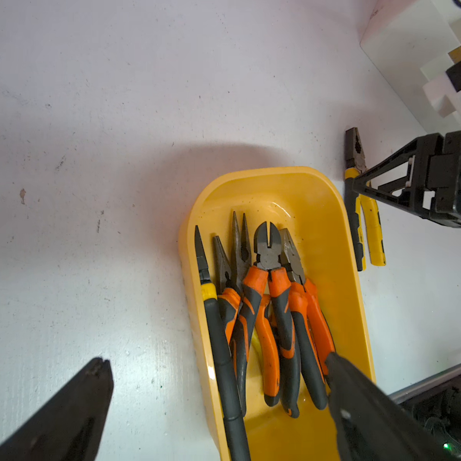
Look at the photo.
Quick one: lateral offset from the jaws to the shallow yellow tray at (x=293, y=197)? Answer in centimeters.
right by 8.3
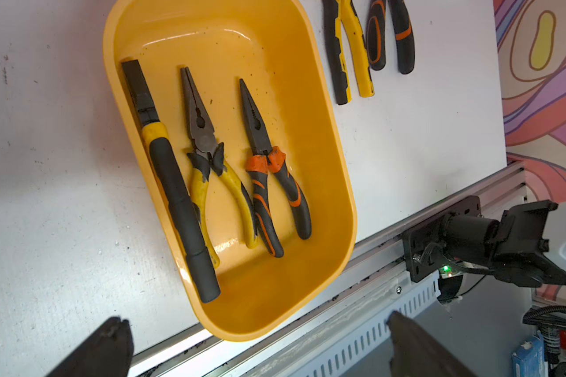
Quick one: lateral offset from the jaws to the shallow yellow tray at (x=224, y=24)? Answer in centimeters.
left by 2.8
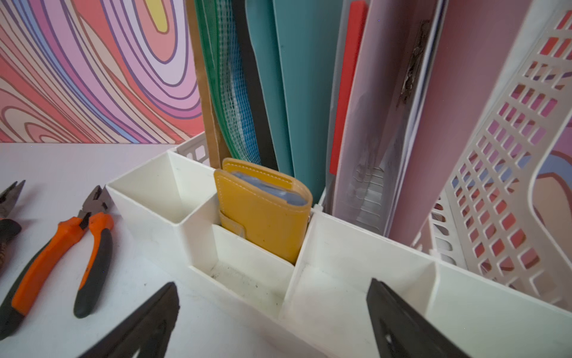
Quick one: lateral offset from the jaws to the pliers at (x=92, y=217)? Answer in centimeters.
left by 20.9
